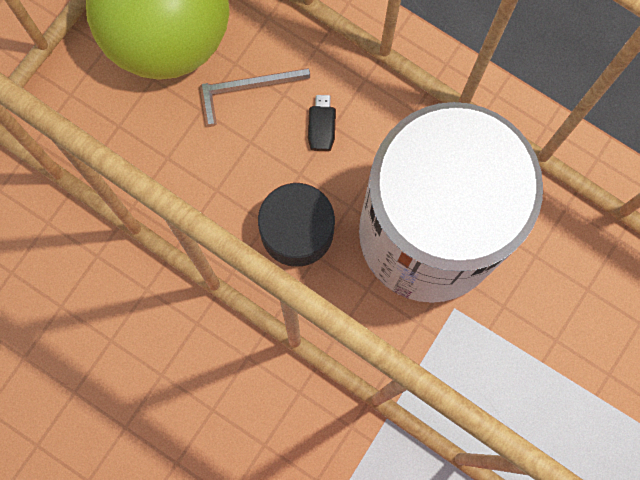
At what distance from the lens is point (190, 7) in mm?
509

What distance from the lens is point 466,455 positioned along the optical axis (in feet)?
1.593

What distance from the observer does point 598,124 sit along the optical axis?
1235 mm

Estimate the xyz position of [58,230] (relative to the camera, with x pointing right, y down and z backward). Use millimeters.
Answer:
(-137, -5, -550)

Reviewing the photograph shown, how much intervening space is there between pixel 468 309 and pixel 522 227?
113 mm

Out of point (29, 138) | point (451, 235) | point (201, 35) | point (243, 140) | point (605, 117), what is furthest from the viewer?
point (605, 117)

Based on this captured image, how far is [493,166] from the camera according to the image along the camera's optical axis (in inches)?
17.48

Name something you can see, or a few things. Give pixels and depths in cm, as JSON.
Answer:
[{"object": "can", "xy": [448, 200], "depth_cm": 44.1}, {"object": "cylinder", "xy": [296, 224], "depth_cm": 52.3}]

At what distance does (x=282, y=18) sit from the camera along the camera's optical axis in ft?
1.882

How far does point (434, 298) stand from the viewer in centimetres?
52.4

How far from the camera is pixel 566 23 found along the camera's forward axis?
1.258 metres

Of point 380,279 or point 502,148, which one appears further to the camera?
point 380,279

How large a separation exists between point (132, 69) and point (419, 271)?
18.5 centimetres

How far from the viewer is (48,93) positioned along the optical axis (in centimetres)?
56.4

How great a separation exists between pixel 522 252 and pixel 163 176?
0.636 feet

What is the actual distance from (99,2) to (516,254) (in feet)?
0.812

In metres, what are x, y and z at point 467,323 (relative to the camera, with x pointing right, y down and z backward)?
(0.076, 0.043, -0.542)

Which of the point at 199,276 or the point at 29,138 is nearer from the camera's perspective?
the point at 29,138
